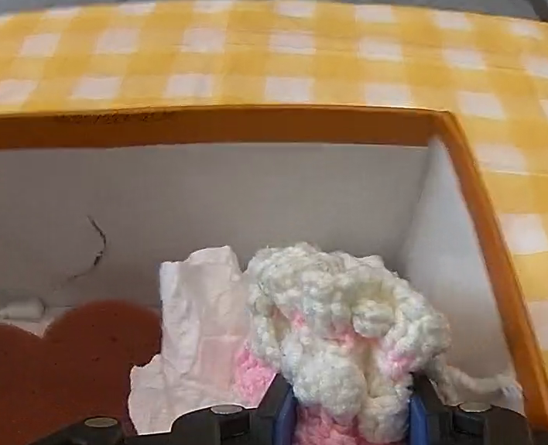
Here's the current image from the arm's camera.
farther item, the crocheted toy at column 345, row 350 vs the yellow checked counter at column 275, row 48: the yellow checked counter
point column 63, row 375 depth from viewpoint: 23.1 cm
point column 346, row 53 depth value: 39.3 cm
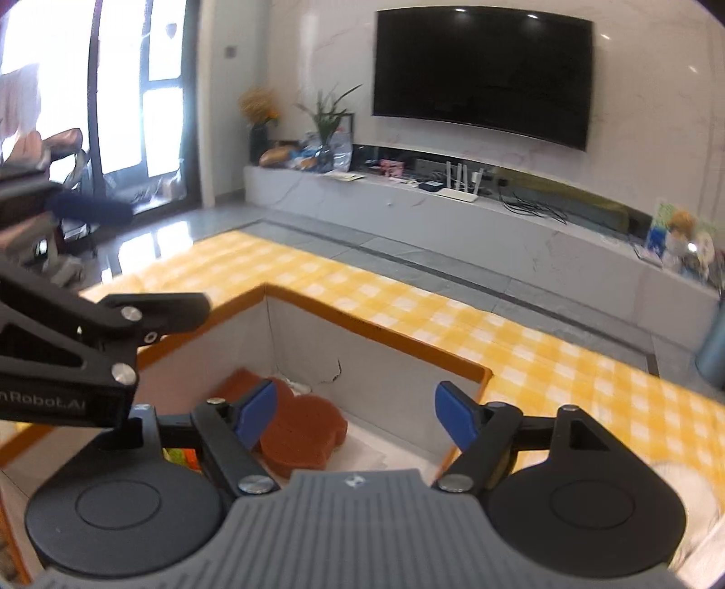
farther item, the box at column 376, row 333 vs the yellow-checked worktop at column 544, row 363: the yellow-checked worktop
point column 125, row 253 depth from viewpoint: 168.1 cm
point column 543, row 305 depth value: 133.2 cm
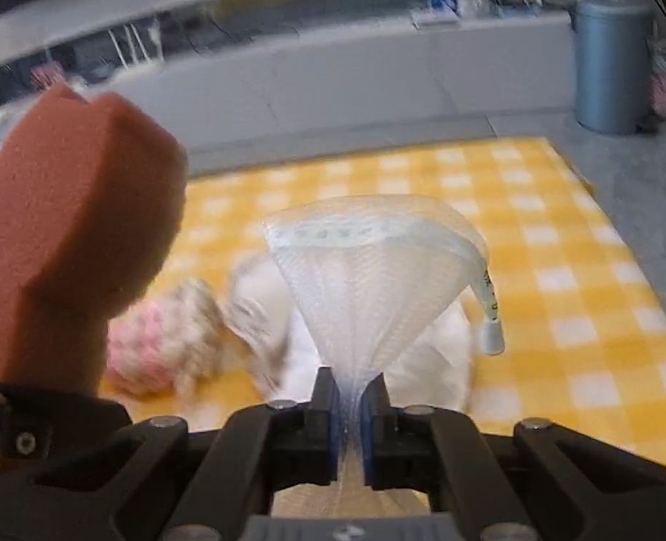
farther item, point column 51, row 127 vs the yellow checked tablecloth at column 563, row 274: the yellow checked tablecloth at column 563, row 274
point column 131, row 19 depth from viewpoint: 179.3 cm
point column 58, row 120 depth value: 12.6 cm
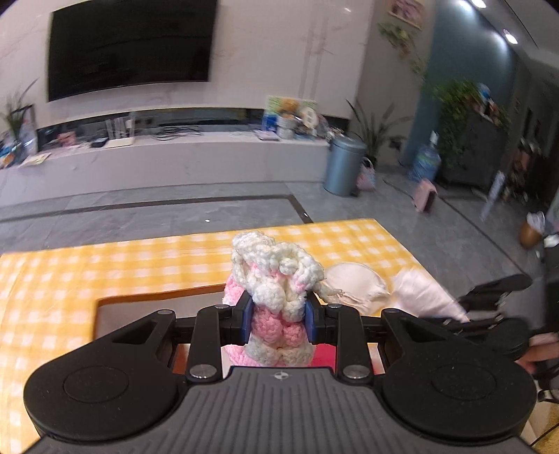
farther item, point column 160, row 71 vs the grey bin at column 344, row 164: the grey bin at column 344, row 164
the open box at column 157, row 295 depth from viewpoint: 33.1 cm
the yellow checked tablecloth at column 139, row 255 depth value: 52.5 cm
